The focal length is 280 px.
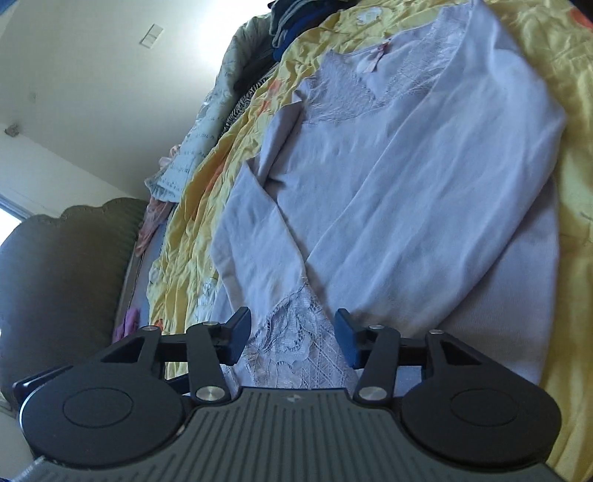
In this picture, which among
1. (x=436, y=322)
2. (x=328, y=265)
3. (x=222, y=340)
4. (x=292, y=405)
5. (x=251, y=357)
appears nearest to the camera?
(x=292, y=405)

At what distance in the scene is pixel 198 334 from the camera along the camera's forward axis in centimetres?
8.5

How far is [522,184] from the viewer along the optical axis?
0.326ft

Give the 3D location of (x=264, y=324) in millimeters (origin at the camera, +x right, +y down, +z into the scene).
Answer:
(-24, 62, 222)

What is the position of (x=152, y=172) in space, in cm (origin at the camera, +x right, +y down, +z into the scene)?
(-108.1, -58.5, 188.1)

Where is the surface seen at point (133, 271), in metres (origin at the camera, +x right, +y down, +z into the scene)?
(-0.813, 0.115, 1.240)

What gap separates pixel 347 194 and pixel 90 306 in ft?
4.78

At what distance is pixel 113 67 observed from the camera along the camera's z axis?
4.229ft

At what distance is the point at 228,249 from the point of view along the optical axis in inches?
12.12

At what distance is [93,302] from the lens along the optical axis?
1142mm

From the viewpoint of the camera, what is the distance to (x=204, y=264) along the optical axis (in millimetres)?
379

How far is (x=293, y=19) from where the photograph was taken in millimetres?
474

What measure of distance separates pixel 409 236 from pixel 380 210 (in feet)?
0.10

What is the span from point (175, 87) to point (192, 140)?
1.05 metres

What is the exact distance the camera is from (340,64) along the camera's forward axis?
28.5cm

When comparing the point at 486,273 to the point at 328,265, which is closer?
the point at 486,273

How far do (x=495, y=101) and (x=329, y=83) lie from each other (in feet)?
0.73

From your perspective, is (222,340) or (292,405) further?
(222,340)

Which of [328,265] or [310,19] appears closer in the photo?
[328,265]

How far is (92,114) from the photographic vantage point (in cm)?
144.0

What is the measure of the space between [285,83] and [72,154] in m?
2.12

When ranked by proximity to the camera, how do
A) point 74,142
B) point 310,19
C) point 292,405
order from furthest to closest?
1. point 74,142
2. point 310,19
3. point 292,405

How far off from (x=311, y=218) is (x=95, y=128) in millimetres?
2143
